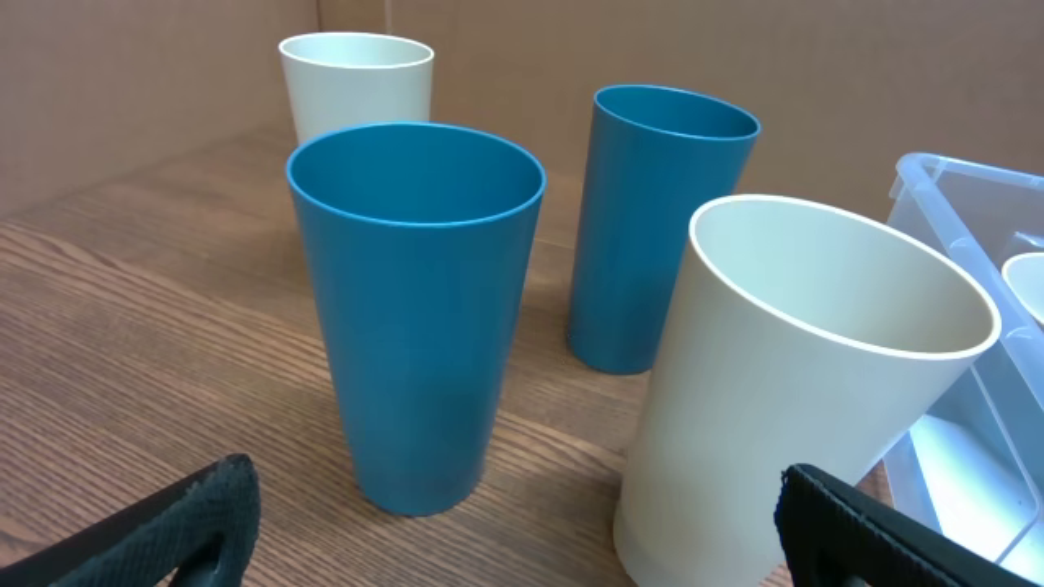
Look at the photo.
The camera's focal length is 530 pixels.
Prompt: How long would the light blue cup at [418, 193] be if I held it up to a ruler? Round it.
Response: Roughly 16 cm at its longest.

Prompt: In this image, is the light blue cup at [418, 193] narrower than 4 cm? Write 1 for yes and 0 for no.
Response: 0

